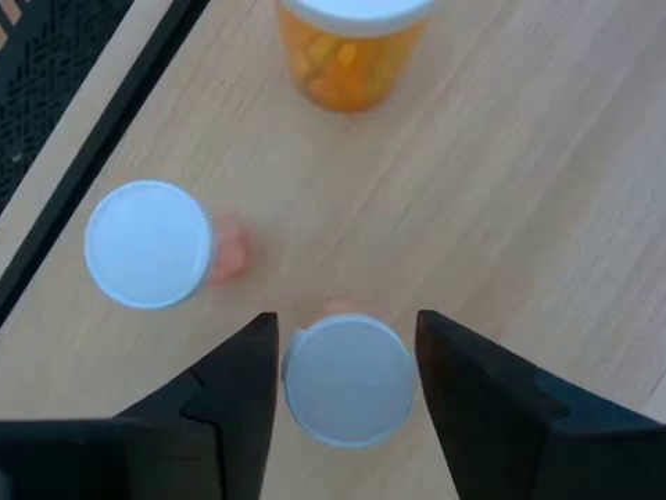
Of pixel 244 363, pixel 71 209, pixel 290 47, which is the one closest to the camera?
pixel 244 363

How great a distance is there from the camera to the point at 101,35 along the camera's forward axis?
0.455 meters

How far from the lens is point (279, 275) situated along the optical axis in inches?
5.80

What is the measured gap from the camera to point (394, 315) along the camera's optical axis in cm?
14.9

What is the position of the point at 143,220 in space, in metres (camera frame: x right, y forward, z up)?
(-0.037, 0.086, 0.006)

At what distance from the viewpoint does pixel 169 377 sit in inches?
5.72

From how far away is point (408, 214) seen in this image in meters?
0.150

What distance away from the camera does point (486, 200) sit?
0.495 ft

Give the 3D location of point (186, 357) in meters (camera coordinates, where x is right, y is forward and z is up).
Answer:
(-0.049, 0.146, -0.036)

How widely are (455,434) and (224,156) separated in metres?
0.108

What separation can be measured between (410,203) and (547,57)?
0.067 m

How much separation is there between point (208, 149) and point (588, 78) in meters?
0.128

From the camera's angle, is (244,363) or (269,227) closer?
(244,363)

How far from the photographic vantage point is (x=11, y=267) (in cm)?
17.3

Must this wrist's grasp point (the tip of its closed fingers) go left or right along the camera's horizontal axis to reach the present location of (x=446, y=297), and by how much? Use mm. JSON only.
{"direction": "right", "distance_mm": 33}

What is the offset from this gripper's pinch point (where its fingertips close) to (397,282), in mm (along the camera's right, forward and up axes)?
(18, 39, 9)

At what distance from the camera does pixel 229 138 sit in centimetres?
14.7

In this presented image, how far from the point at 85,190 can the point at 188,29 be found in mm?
72

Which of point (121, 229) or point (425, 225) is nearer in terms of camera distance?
point (121, 229)

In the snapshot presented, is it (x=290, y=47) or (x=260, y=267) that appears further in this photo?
(x=260, y=267)

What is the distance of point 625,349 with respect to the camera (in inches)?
5.98

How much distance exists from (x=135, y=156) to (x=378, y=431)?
0.115m

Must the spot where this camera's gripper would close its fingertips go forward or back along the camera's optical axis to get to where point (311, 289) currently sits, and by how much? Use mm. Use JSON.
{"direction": "forward", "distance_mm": 38}

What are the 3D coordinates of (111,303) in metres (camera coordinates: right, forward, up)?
(-0.074, 0.144, -0.018)

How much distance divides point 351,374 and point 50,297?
11.4 centimetres

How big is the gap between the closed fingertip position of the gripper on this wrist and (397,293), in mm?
43

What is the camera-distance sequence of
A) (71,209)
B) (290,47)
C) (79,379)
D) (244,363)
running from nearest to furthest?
1. (244,363)
2. (290,47)
3. (79,379)
4. (71,209)
